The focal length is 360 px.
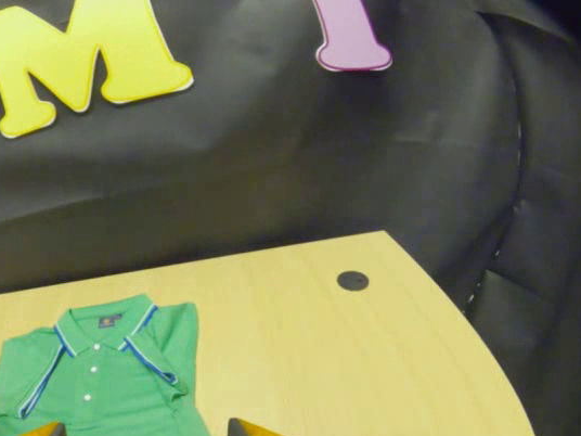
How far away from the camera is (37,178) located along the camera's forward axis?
1.652ft

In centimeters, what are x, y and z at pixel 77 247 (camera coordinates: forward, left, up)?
(58.2, 40.7, -5.6)

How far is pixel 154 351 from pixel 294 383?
0.650 ft

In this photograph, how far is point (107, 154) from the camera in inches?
21.00

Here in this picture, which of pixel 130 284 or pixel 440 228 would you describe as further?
pixel 440 228

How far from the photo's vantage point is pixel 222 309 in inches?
20.65

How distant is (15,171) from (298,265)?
21.99 inches

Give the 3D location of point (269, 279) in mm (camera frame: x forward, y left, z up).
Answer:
(605, 36, -120)

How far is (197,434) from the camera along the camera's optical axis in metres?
0.302

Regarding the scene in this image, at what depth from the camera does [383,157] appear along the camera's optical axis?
0.676 metres

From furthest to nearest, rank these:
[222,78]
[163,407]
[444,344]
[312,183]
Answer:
[312,183]
[222,78]
[444,344]
[163,407]

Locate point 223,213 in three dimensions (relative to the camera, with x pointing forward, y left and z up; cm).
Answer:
(64.5, 12.3, 1.0)

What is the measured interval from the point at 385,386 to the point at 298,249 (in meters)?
0.370

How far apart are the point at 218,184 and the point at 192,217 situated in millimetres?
86

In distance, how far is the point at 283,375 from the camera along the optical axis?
1.308ft

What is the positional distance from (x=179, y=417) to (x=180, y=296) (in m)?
0.269

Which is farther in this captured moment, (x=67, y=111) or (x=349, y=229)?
(x=349, y=229)

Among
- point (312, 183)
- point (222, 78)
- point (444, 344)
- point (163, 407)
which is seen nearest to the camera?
point (163, 407)

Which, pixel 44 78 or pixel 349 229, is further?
pixel 349 229

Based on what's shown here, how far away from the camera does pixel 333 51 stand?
0.564m

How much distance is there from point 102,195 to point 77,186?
51 mm

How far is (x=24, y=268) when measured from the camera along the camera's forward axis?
1.821 ft

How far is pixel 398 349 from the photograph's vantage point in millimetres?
440
